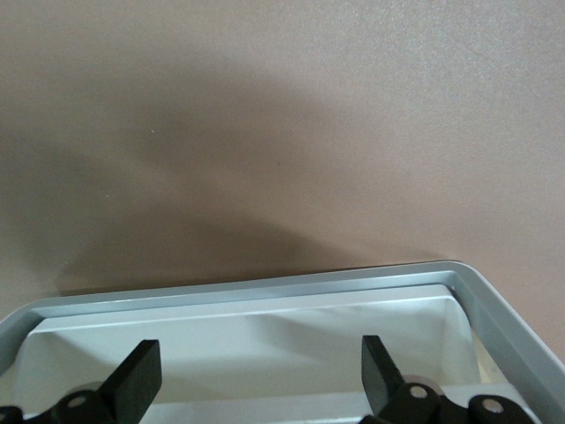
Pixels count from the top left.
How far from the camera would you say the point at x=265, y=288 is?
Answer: The camera is separated from the point at x=265, y=288 by 194 mm.
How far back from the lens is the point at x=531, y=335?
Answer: The depth of the point at x=531, y=335 is 140 mm.
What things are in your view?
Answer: A white container with a grey rim, a beige surface, and my black gripper fingers.
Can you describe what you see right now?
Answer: I see my two black gripper fingers over a white container with a grey rim, which sits on a plain brownish-beige surface with soft shadows on it.
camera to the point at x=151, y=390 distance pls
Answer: The distance between the lens and the point at x=151, y=390 is 139 mm.
